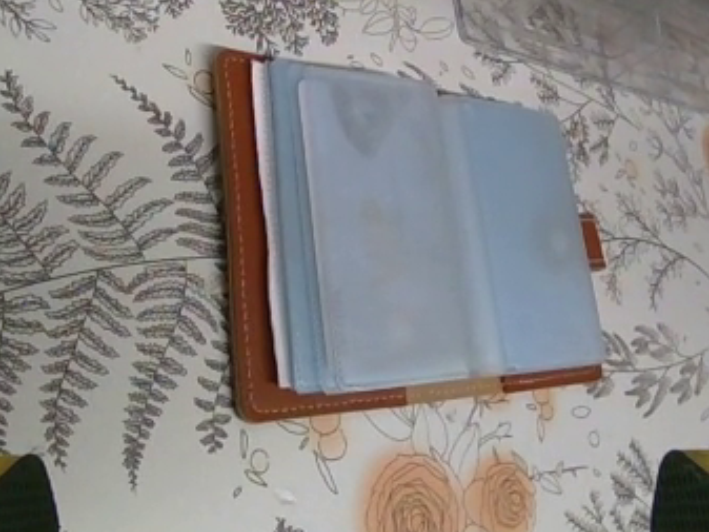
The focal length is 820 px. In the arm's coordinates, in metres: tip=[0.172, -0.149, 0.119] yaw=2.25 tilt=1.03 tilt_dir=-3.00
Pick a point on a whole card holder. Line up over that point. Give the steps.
Whole card holder: at (257, 394)
Spot straight below the gripper: (20, 504)
Gap right in the image: about 0.056 m
Gap up in the image: about 0.027 m
Image right, in the arm's axes = (cos(yaw), sin(yaw)) = (cos(2.25), sin(2.25)) = (-0.628, 0.778)
Image up, in the arm's axes = (-sin(yaw), cos(yaw)) = (-0.778, -0.628)
Move = gap right * image right + gap up * image up = 0.056 * (-0.628, 0.778) + 0.027 * (-0.778, -0.628) = (-0.056, 0.027) m
Target = tip + move = (0.172, -0.149) + (-0.056, 0.027) = (0.116, -0.122) m
Length of the move = sqrt((-0.056)^2 + 0.027^2) = 0.062 m
Already lined up (within 0.02 m)? 0.062 >= 0.02, so no
